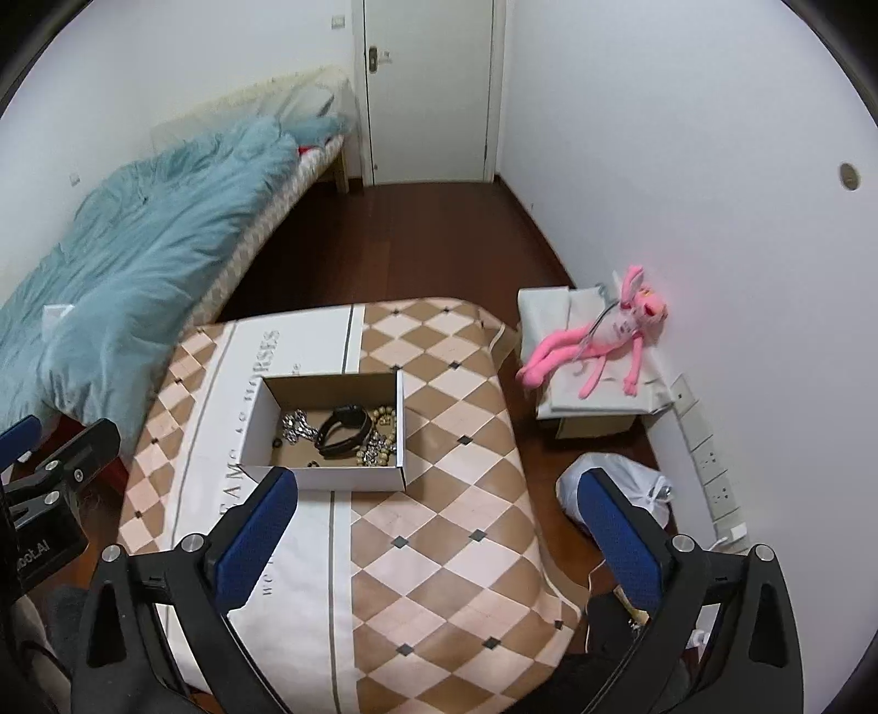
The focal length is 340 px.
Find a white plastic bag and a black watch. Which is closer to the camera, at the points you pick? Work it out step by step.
White plastic bag: at (647, 489), depth ≈ 59.8 cm
Black watch: at (352, 417), depth ≈ 39.9 cm
Depths: 39.9 < 59.8
Closer: black watch
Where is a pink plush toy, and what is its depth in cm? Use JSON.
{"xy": [641, 308], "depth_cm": 67.4}
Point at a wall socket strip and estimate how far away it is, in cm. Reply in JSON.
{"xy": [712, 467], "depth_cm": 52.7}
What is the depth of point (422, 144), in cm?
187.6
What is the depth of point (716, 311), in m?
0.509
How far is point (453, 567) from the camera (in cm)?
30.5
